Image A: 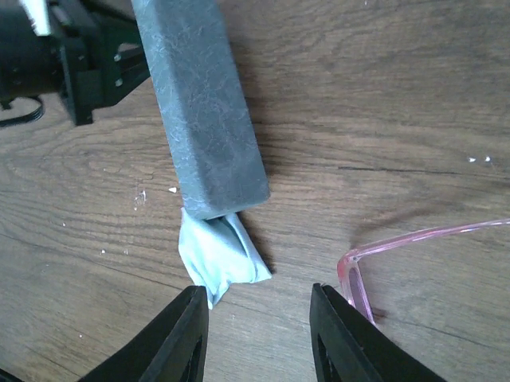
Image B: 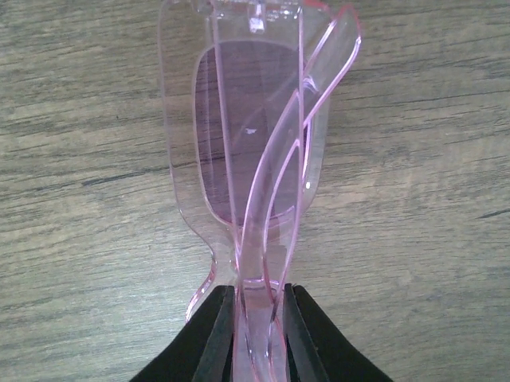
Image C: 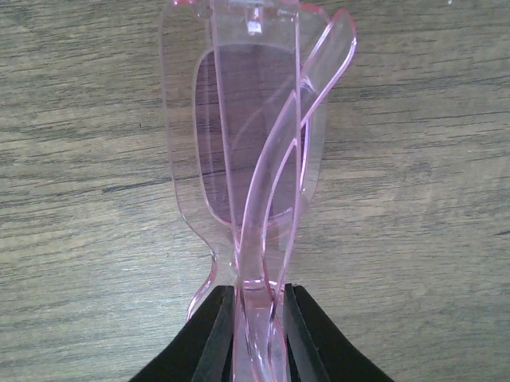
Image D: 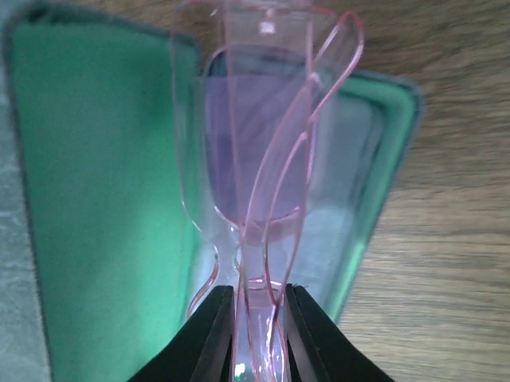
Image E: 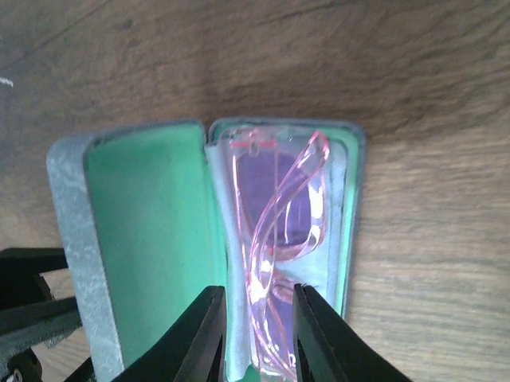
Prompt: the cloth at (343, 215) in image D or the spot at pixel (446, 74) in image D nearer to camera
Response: The spot at pixel (446, 74) in image D.

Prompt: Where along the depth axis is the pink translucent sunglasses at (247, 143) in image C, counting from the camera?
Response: I'd estimate 13.9cm.

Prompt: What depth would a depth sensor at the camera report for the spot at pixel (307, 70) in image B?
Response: Maybe 13.3cm.

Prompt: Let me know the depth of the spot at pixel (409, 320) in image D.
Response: Around 12.8cm.

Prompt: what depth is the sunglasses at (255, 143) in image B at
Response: Roughly 14.0cm from the viewpoint.

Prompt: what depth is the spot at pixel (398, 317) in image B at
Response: I'd say 16.4cm.

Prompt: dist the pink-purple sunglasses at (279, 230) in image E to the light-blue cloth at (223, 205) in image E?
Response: Straight line: 2.8cm.

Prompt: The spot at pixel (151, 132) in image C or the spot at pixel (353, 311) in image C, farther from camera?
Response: The spot at pixel (353, 311) in image C, by depth.

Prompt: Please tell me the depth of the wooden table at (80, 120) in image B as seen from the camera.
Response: 13.5cm.

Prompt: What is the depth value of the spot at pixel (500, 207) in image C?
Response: I'd estimate 14.9cm.

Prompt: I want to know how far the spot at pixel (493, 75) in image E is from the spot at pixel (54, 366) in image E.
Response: 43.3cm or so.

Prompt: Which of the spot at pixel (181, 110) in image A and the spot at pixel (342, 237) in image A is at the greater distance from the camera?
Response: The spot at pixel (342, 237) in image A.

